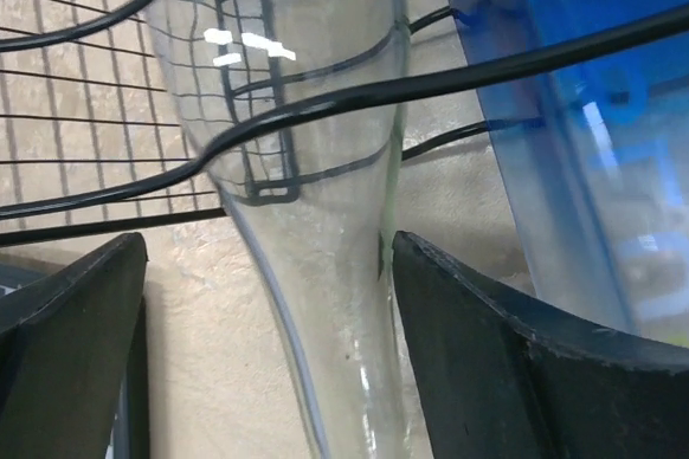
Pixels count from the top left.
Say how far the tool tip is from the blue bottle @ column 628, row 150.
Options: 10.8 cm | 2.8 cm | 1.4 cm | 5.5 cm
10.8 cm
